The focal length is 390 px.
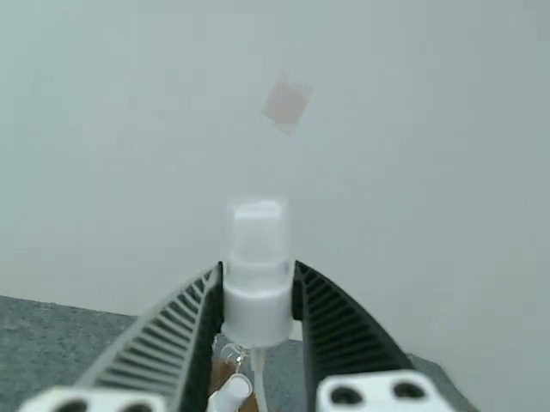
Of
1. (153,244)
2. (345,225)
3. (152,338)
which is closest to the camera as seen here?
(152,338)

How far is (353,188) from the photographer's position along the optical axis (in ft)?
2.25

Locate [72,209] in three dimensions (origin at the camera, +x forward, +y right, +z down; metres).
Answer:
(0.514, -0.267, 0.002)

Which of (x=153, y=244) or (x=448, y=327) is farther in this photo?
(x=448, y=327)

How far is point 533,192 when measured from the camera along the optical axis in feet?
2.70

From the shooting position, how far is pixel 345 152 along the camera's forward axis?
0.66 metres

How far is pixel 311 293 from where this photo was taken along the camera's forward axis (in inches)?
4.48

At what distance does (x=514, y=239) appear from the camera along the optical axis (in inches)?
33.45

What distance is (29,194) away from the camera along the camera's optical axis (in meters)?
0.49

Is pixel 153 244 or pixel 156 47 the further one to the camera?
pixel 153 244

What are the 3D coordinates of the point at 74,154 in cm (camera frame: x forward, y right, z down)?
(49.3, -25.4, -6.8)

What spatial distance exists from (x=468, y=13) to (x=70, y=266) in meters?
0.73

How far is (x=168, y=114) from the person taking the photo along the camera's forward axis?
1.721 ft

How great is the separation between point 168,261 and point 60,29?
1.100 feet

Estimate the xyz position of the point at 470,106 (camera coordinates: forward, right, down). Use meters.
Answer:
(0.713, 0.360, -0.186)

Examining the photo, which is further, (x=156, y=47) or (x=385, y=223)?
(x=385, y=223)

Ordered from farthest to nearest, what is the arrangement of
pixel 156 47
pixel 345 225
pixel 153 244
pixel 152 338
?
1. pixel 345 225
2. pixel 153 244
3. pixel 156 47
4. pixel 152 338

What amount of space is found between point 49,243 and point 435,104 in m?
0.65

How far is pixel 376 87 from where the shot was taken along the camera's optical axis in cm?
63.6

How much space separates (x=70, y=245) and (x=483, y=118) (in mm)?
735

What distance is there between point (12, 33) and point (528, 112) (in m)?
0.86

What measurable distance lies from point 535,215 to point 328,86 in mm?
568

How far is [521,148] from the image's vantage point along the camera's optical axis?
782 millimetres
